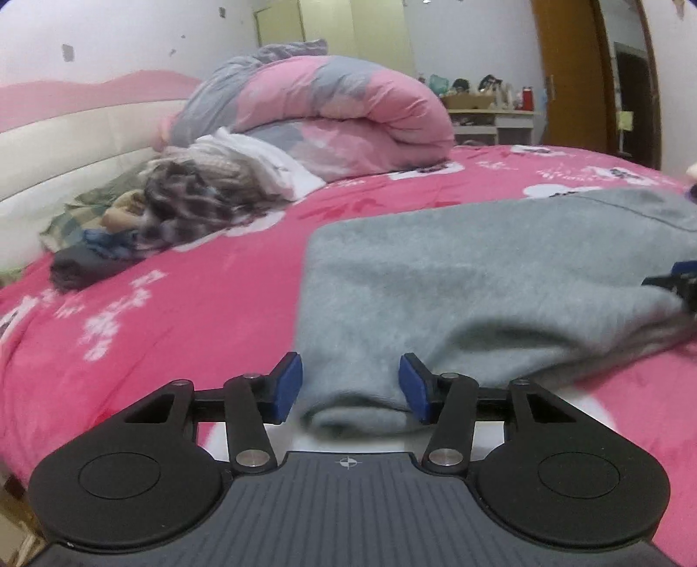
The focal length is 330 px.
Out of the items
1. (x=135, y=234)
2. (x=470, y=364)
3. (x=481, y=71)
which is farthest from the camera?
(x=481, y=71)

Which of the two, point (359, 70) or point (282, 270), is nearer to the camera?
point (282, 270)

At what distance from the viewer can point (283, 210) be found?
0.56 metres

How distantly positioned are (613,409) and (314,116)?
30.87 inches

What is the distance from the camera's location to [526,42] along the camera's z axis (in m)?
1.69

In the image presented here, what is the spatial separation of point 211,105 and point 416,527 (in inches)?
36.42

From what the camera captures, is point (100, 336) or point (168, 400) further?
point (100, 336)

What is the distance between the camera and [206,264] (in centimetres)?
37.0

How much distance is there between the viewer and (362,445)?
0.13m

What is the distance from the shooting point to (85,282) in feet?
1.10

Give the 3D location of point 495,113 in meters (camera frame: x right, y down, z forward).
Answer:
(0.980, -1.166, 1.826)

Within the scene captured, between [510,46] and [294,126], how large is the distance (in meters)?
2.24

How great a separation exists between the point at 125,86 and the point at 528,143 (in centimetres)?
236.3

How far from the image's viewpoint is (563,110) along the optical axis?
5.579 feet

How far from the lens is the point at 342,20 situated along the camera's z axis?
65.33 inches

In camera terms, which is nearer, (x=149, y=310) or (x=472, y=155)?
(x=149, y=310)

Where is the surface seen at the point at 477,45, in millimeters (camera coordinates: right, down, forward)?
(964, -1831, 1838)

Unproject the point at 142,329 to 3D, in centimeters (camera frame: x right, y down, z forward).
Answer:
(-18.1, 3.8, 24.2)

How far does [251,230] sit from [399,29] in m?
2.07

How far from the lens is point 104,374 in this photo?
19.0 cm

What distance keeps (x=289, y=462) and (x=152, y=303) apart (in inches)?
11.45

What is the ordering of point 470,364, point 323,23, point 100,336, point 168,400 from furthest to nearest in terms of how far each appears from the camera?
1. point 323,23
2. point 100,336
3. point 470,364
4. point 168,400

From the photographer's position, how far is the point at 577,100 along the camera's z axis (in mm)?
1669
